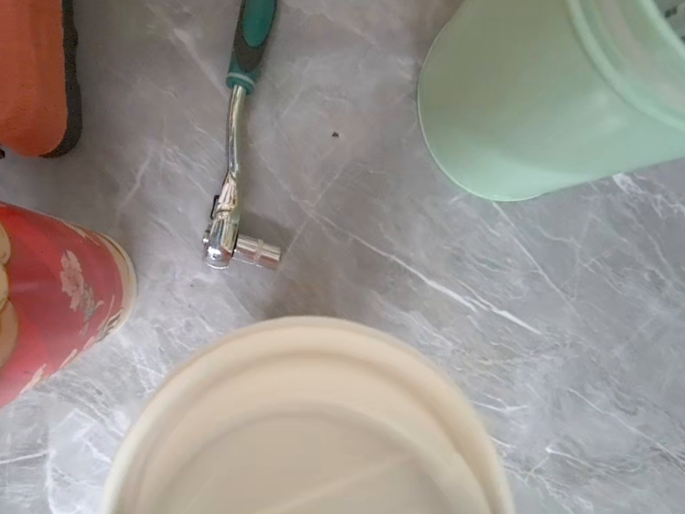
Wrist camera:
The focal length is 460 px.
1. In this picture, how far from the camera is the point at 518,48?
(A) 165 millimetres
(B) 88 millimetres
A
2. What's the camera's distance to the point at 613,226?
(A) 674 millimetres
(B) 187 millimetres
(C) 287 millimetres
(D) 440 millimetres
C
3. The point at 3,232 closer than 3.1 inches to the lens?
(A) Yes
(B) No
B
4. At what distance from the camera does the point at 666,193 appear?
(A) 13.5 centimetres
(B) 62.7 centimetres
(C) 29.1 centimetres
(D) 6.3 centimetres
C
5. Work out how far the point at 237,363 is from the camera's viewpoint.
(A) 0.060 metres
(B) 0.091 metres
B
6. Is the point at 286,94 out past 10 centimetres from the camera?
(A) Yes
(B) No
A
